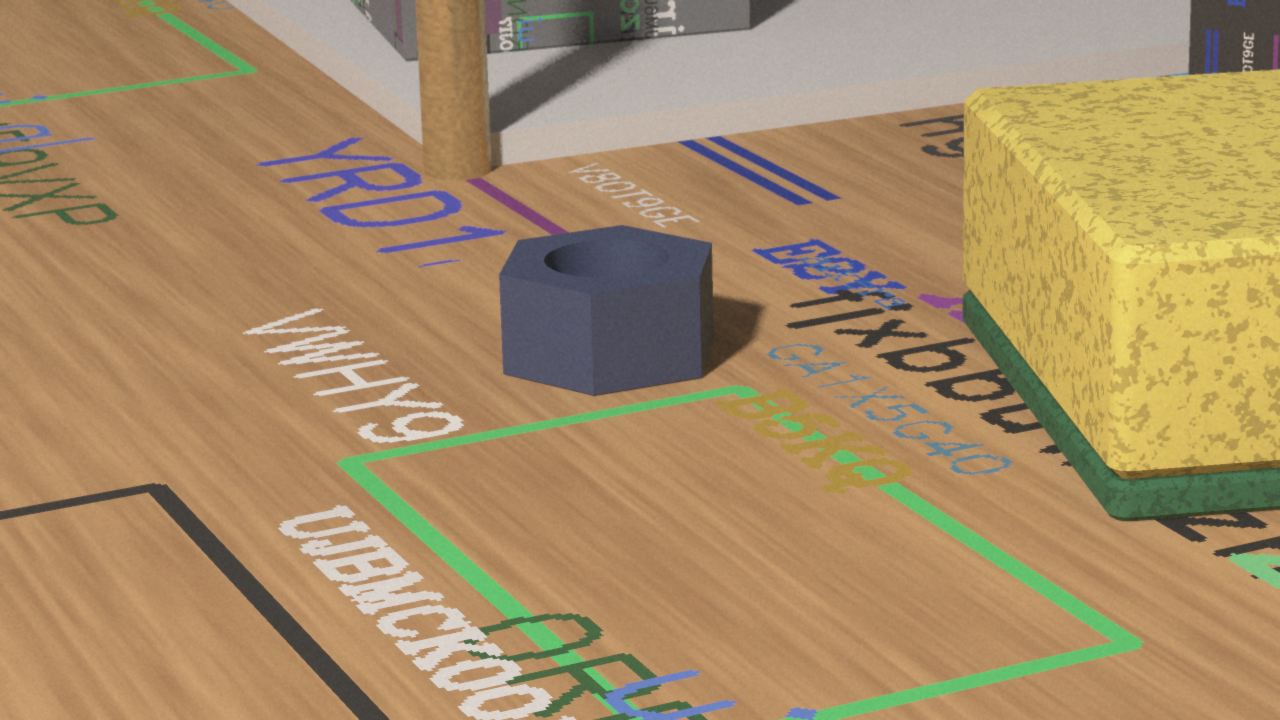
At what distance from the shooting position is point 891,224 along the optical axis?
0.599 meters

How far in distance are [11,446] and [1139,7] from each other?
0.319m

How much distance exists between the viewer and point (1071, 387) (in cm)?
47.6

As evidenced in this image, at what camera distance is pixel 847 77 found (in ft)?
2.213

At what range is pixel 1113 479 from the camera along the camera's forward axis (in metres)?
0.460

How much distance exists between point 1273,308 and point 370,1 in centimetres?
31.8

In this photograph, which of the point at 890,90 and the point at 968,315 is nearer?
the point at 968,315

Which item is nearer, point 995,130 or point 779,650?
point 779,650

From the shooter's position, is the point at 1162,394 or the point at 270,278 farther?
the point at 270,278

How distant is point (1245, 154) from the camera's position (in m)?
0.490

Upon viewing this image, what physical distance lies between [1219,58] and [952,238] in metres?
0.091

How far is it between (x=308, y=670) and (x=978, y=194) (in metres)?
0.158

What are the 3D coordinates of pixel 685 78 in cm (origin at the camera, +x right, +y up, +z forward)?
(0.9, 5.8, 67.7)

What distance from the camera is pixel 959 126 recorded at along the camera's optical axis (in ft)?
2.172

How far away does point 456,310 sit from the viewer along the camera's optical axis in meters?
0.558

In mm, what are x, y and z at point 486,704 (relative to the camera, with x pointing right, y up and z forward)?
(-19, -43, 410)

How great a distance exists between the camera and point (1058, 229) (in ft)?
1.566
